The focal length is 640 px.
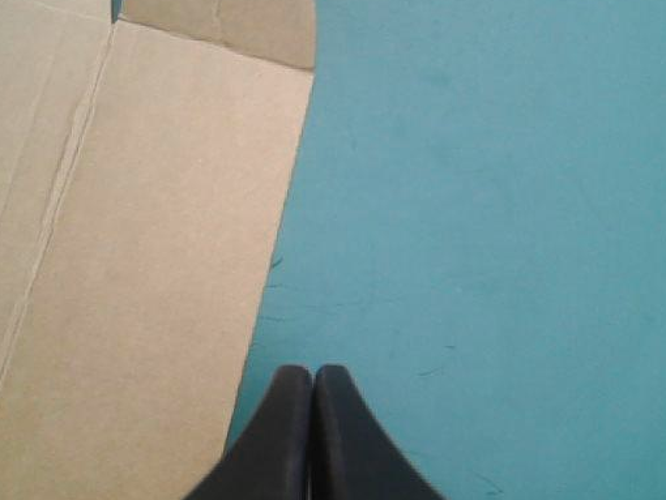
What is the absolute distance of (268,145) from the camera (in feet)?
1.003

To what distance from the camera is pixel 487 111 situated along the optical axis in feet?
1.072

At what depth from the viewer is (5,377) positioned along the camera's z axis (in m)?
0.266

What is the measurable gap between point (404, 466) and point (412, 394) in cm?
20.8

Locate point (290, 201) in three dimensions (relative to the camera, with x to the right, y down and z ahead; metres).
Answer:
(-0.020, -0.023, 0.301)

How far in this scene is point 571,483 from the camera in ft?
0.959

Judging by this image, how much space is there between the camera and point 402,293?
30.0 centimetres

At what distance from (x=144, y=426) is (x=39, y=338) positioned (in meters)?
0.058

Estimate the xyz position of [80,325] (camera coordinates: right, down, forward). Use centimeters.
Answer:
(-10.9, 3.3, 27.5)

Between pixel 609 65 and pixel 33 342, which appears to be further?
pixel 609 65

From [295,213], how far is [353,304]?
1.98 inches

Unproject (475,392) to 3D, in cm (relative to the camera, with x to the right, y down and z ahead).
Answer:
(6.4, 6.4, 29.5)

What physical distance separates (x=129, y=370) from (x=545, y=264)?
197mm

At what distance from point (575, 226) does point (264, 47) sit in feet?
0.574

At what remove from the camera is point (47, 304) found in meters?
0.275

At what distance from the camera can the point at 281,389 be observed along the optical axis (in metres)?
0.106

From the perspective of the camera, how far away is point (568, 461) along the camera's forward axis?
0.965ft

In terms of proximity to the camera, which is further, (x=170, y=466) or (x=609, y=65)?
(x=609, y=65)

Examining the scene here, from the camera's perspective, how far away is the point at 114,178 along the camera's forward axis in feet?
0.955

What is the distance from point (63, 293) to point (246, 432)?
212 millimetres
